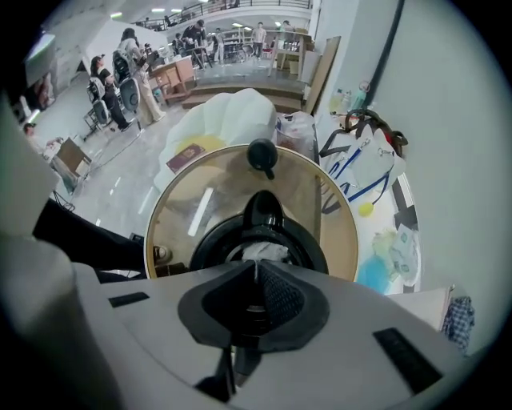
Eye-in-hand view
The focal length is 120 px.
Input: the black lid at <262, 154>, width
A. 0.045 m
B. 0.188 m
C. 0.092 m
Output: C
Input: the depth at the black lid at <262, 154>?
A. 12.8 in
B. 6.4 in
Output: A
